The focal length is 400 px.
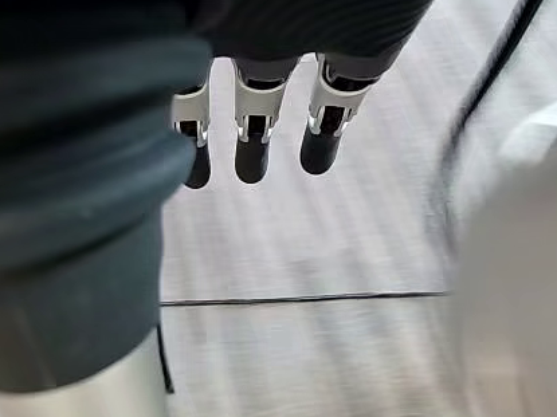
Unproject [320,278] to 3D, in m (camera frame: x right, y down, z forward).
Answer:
(0.057, 0.099, 0.586)

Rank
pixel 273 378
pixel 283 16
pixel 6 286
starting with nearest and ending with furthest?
pixel 6 286 < pixel 283 16 < pixel 273 378

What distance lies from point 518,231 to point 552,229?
1.1 cm

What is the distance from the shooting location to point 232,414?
0.54 meters

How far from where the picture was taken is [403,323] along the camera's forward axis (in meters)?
0.56

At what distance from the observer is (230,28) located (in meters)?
0.07

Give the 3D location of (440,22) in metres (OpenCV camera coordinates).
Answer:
(0.259, -0.302, 0.702)

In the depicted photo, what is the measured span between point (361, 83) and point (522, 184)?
80 mm

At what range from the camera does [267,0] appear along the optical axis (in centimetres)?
6.6

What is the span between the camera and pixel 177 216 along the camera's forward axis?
0.64 m

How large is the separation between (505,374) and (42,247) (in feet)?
0.59

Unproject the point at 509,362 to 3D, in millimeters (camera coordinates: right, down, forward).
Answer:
(86, 59, 169)

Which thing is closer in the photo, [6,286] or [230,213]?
[6,286]

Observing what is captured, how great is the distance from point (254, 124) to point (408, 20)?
8.1 cm

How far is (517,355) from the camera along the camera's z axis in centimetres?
16.5

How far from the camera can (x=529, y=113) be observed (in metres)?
0.64

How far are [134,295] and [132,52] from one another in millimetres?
37

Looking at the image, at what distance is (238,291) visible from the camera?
592 mm

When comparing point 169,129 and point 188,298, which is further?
point 188,298

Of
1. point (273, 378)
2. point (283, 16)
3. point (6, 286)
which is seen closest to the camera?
point (6, 286)

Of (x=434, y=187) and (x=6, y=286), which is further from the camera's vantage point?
(x=434, y=187)

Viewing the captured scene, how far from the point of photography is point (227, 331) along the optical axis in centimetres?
57.7

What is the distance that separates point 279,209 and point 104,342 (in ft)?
1.85
